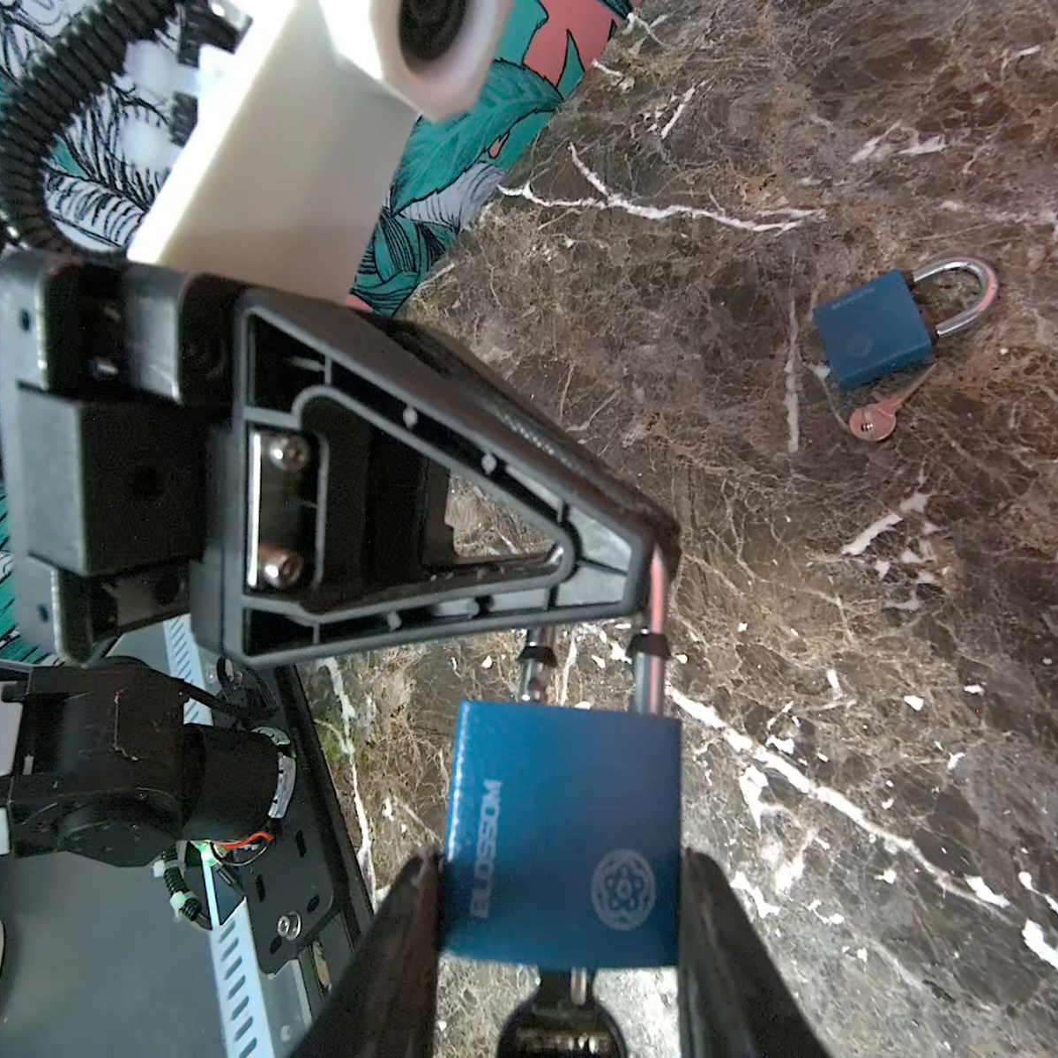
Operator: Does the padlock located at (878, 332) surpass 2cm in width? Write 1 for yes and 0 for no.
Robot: 1
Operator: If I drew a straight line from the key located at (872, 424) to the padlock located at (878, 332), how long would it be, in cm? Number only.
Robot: 3.9
